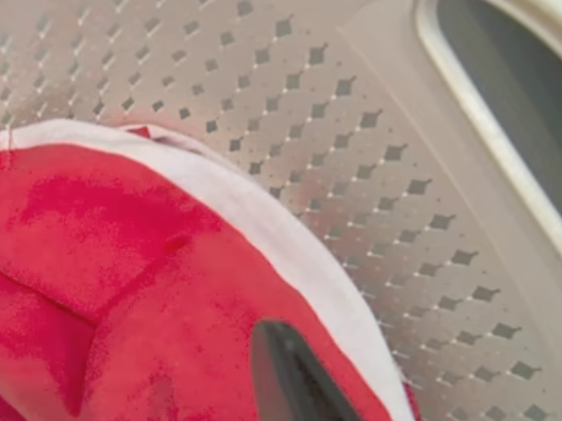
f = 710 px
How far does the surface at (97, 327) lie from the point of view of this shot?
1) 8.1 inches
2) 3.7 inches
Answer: 1
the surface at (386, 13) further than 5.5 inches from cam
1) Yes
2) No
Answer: 1
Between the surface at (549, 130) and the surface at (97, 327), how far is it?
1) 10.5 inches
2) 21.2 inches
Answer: 1
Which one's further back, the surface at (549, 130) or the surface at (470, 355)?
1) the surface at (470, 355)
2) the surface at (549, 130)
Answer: 2
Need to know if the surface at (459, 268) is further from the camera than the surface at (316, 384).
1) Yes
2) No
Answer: 1
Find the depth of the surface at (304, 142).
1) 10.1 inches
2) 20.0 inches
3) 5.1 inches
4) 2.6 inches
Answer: 1
